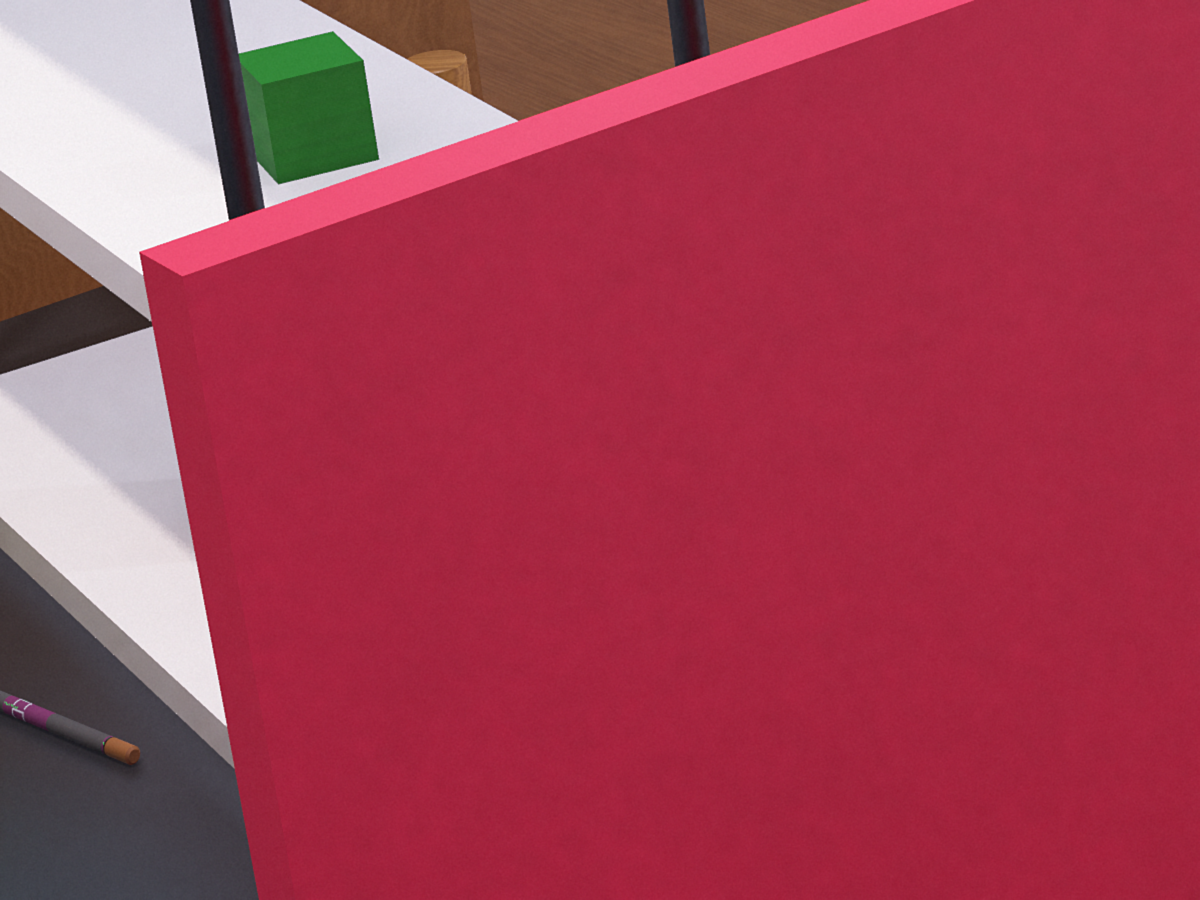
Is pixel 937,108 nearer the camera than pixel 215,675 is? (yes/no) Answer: yes
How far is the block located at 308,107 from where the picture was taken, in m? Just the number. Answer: 1.51
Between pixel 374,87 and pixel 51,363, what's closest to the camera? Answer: pixel 374,87
